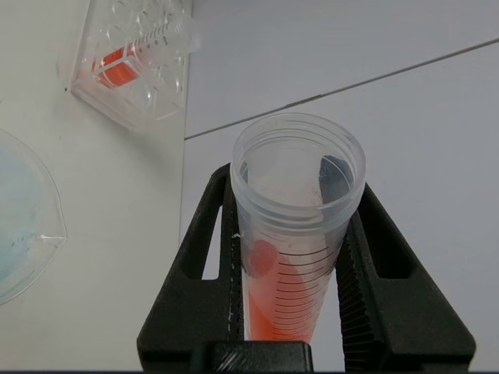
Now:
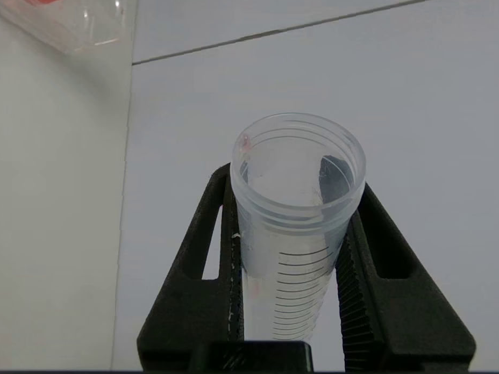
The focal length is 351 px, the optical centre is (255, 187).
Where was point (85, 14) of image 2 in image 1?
[148, 94]
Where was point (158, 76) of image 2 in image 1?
[209, 147]
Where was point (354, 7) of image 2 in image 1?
[392, 67]
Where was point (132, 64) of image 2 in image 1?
[184, 139]
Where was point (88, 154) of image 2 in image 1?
[147, 221]
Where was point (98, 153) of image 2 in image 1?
[156, 220]
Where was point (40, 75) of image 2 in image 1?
[108, 148]
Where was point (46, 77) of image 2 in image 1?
[113, 149]
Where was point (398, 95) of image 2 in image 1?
[451, 140]
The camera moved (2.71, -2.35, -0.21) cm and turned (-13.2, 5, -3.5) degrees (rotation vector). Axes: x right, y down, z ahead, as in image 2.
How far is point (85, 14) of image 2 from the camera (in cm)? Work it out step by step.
Same point in image 1: (148, 94)
Lens distortion: small
Corrected for the turn = (148, 94) rotated by (13.2, -5, 3.5) degrees = (110, -13)
Parallax in y = -13 - 14 = -27 px
Pixels from centre = -13 - 187 = -200 px
Depth = (focal length * move down - pixels from centre * move ahead) / parallax = (351 * (-2.35) - (-200) * (-0.21)) / (-27) = (-824.85 - 42) / (-27) = -866.85 / (-27) = 32.1 cm
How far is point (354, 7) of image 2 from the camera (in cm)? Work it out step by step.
Same point in image 1: (392, 67)
Lens distortion: small
Corrected for the turn = (392, 67) rotated by (13.2, -5, 3.5) degrees = (381, -18)
Parallax in x = 381 - 354 = 27 px
Pixels from centre = 381 - 255 = 126 px
Depth = (focal length * move right - pixels from centre * move ahead) / parallax = (351 * 2.71 - 126 * (-0.21)) / 27 = (951.21 - (-26.46)) / 27 = 977.67 / 27 = 36.2 cm
